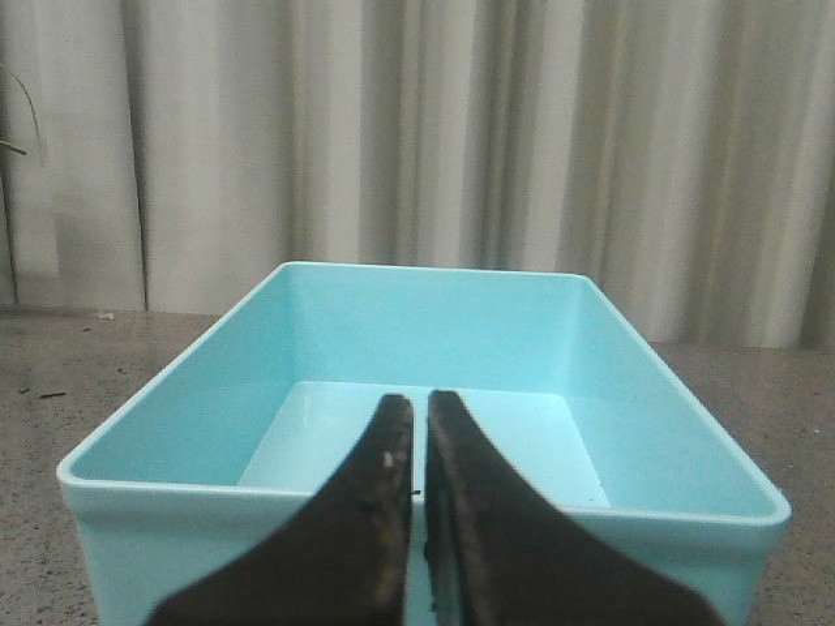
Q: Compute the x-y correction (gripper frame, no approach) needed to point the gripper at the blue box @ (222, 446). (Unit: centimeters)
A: left: 10 cm, then down: 13 cm
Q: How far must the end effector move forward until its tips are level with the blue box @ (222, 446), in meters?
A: approximately 0.21 m
